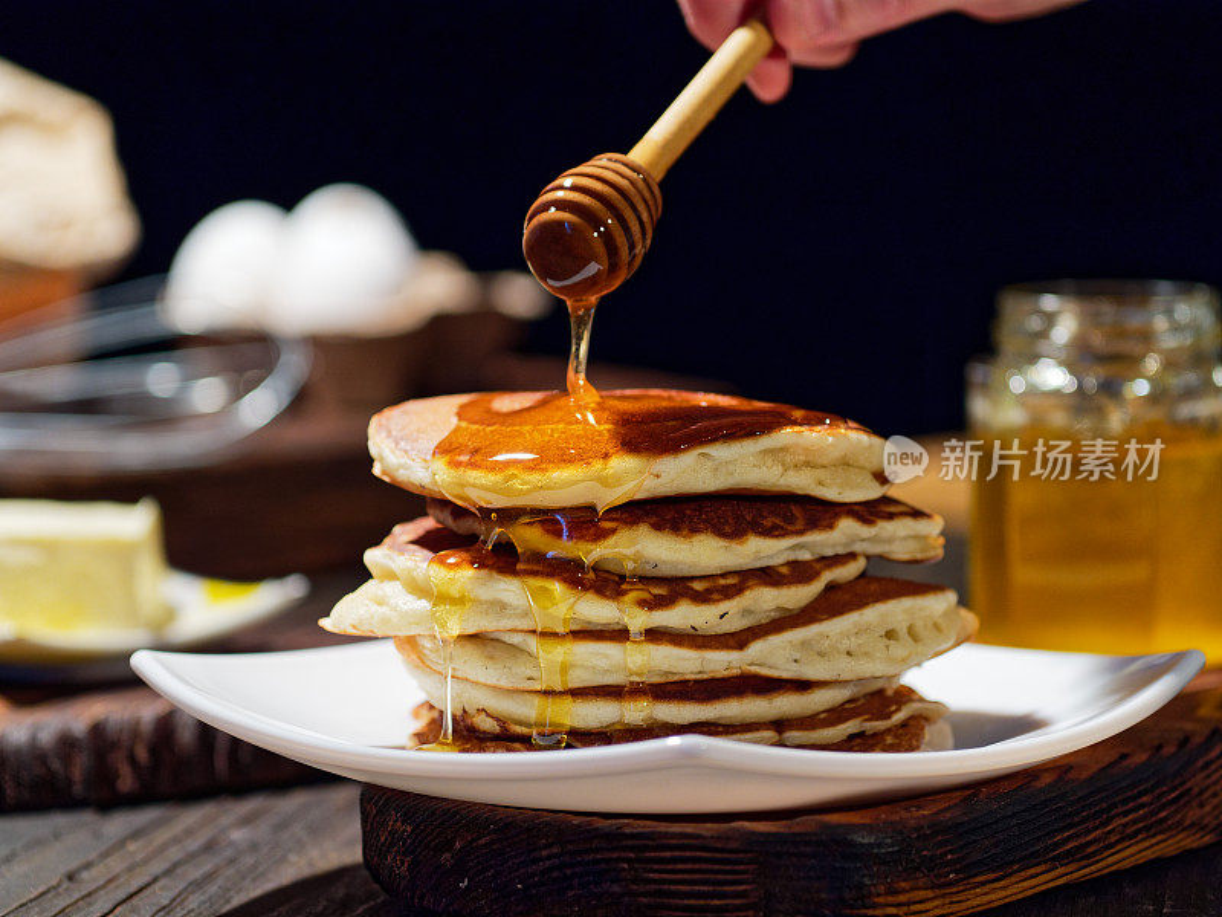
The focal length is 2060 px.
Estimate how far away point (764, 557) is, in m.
0.416
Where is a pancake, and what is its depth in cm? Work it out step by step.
Pixel: (759, 650)
Opposite edges: (420, 659), (975, 622)
Apparent span = √((975 − 420)² + (659 − 622)²) = 556 px
Real span ≈ 11.3 cm
Distance = focal length × real span ÷ apparent span = 2060 × 11.3 ÷ 556 = 41.9 cm
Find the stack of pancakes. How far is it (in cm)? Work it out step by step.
Pixel: (653, 575)
Opposite edges: (368, 552), (973, 621)
Apparent span = √((973 − 368)² + (621 − 552)²) = 609 px
Real span ≈ 12.2 cm
Distance = focal length × real span ÷ apparent span = 2060 × 12.2 ÷ 609 = 41.3 cm
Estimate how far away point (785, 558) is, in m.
0.421
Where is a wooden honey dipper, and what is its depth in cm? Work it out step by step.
Pixel: (627, 188)
Opposite edges: (544, 286), (764, 26)
Apparent span = √((764 − 544)² + (286 − 26)²) = 341 px
Real span ≈ 6.8 cm
Distance = focal length × real span ÷ apparent span = 2060 × 6.8 ÷ 341 = 41.1 cm
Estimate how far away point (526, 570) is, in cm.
40.5
